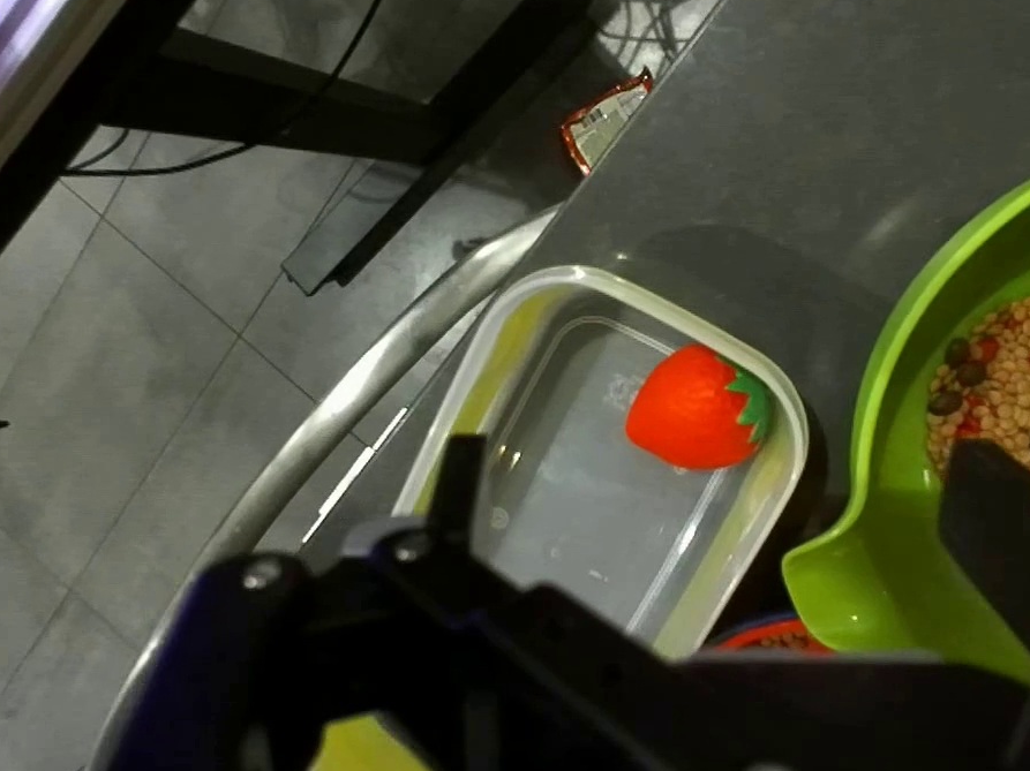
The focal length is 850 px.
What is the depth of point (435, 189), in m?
1.24
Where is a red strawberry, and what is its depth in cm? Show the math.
Location: (697, 423)
Opposite edges: (646, 381), (757, 447)
Apparent size = √((757 - 646)² + (447 - 381)²) = 129 px
Actual size ≈ 4.4 cm
Depth = focal length × actual size / apparent size = 850 × 4.4 / 129 = 29.0 cm
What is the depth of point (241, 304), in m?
1.35
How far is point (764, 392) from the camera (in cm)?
28.0
